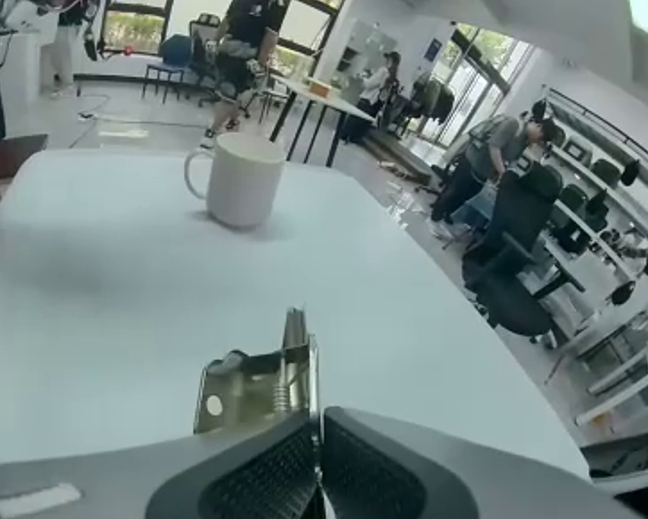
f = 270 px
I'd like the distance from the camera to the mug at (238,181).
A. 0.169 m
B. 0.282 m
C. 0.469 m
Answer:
B
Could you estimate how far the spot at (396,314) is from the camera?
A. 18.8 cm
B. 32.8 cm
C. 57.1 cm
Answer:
B
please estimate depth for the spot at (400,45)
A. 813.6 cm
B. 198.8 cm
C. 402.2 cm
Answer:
C
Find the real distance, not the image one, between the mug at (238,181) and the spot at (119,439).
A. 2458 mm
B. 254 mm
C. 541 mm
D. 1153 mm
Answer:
B
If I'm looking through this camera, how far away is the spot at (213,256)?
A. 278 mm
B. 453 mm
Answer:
A
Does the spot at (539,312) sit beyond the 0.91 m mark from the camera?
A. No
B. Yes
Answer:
B
